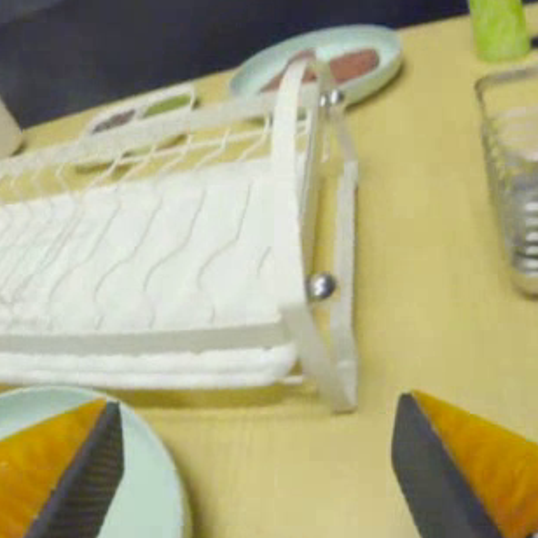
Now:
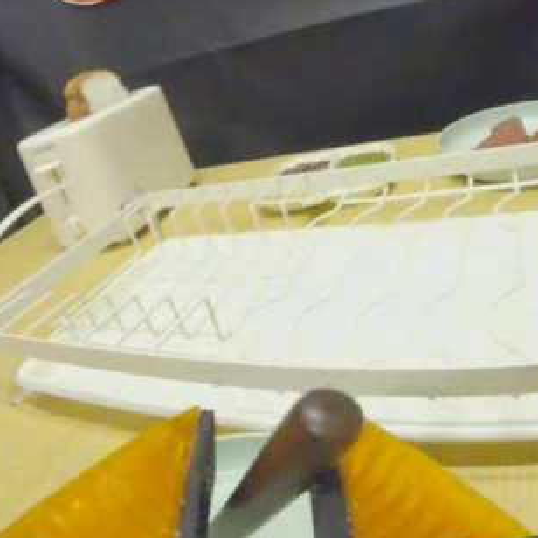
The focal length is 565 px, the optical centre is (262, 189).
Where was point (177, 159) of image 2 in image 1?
[1, 126]
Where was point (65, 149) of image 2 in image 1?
out of view
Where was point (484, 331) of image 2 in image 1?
[226, 280]
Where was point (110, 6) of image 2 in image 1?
out of view
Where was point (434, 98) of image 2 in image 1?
[247, 31]
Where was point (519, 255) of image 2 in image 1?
[272, 202]
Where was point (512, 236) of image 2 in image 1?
[271, 182]
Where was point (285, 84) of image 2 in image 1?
[97, 38]
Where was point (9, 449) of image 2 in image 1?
out of view
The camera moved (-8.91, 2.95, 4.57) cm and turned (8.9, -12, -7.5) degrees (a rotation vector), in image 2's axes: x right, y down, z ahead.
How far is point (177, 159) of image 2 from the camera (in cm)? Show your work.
In image 1: (1, 126)
Lens distortion: too large to triangulate
Depth by eye ≈ 75.8 cm
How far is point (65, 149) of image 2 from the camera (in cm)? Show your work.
In image 1: out of view, so can't triangulate
Depth by eye ≈ 58.3 cm
